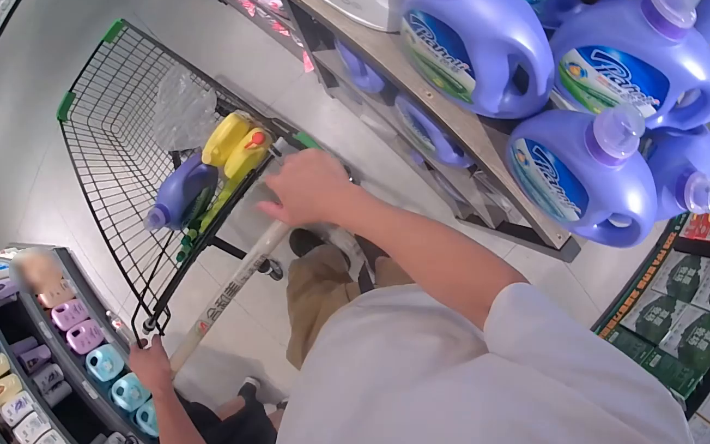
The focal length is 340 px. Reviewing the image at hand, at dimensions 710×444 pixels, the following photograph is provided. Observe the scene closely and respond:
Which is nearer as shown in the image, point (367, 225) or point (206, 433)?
point (367, 225)

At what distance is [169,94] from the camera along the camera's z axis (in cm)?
90.4

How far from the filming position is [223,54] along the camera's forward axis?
1685 mm

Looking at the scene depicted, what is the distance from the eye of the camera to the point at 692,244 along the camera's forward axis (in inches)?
43.00

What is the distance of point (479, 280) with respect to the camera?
0.344 metres

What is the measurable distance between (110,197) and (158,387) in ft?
1.831

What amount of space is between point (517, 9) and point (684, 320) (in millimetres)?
1545

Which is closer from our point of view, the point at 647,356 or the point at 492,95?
the point at 492,95

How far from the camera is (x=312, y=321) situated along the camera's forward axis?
2.068 ft

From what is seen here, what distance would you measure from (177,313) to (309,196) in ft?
5.370

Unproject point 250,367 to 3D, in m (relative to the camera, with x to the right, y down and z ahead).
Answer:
(-0.530, 0.715, 1.494)

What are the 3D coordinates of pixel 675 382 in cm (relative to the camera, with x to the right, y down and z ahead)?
(118.5, 59.6, 69.1)

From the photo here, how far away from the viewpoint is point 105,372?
1.287 metres

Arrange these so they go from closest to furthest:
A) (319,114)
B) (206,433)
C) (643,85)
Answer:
1. (643,85)
2. (206,433)
3. (319,114)

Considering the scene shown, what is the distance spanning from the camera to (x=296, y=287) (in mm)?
750

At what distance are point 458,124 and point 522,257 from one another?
109.1 centimetres

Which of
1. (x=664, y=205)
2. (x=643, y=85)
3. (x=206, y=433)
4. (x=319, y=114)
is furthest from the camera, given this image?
(x=319, y=114)

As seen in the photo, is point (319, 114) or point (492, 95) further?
point (319, 114)

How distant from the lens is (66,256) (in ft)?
5.284

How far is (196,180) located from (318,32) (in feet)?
1.695

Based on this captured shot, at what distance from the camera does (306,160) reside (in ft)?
1.423

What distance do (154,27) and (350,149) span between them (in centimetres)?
141.6

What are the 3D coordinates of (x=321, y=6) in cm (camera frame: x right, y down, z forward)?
(-6.8, -39.3, 51.9)
